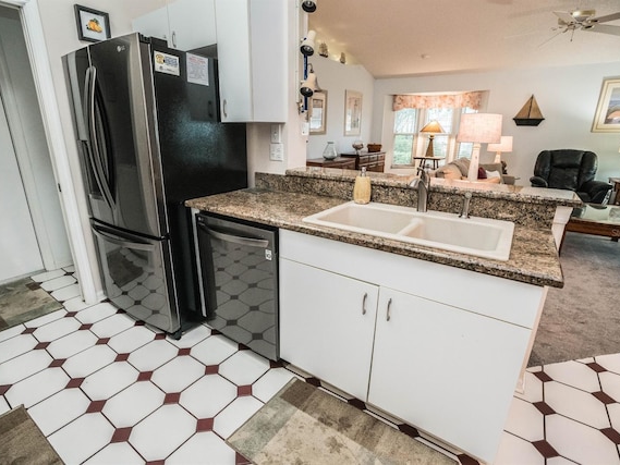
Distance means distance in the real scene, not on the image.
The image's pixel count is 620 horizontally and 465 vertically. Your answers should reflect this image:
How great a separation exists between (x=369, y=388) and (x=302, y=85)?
1.67 meters

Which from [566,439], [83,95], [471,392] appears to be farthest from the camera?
[83,95]

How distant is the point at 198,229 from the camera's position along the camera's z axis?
184cm

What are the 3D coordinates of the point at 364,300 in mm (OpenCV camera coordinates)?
(223, 279, 1346)

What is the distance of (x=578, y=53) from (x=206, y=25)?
5662 mm

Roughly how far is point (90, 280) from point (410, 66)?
6096mm

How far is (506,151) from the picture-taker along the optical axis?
5890mm

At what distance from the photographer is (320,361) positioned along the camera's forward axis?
160 cm

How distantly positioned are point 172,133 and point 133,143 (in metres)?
0.20

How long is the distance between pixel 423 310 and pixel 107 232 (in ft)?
6.33

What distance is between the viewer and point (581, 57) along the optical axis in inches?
196

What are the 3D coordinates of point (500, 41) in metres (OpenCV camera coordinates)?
(2.68, -2.68, 4.63)

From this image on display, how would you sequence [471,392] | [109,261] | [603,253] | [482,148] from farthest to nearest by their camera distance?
[482,148] > [603,253] > [109,261] > [471,392]

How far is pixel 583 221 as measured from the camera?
3.31m

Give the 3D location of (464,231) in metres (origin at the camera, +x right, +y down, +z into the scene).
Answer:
(0.72, 0.00, 1.53)

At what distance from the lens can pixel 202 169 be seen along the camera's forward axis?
6.24ft

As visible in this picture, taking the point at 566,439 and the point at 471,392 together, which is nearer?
the point at 471,392

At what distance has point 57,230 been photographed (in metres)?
2.85

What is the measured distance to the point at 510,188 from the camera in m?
1.60

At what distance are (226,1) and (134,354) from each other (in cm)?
200

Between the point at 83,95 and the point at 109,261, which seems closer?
the point at 83,95

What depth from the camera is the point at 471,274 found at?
1.09 m

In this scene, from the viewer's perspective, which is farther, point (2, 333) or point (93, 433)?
point (2, 333)
